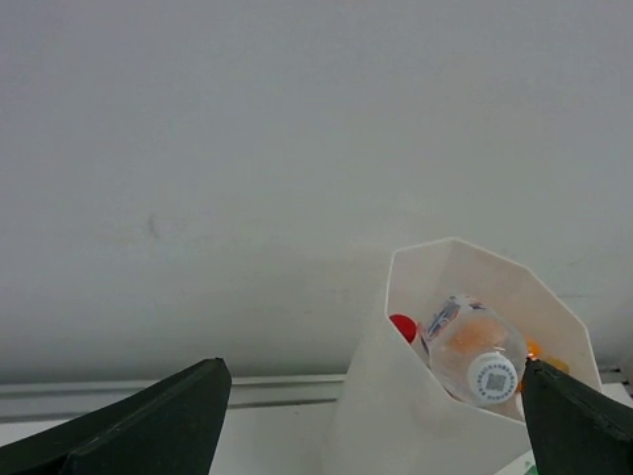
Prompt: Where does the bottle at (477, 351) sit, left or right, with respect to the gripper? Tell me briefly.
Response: Right, no doubt.

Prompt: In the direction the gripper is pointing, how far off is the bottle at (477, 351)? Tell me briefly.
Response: The bottle at (477, 351) is 126mm ahead.

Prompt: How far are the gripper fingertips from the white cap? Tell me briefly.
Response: The fingertips are 204mm from the white cap.

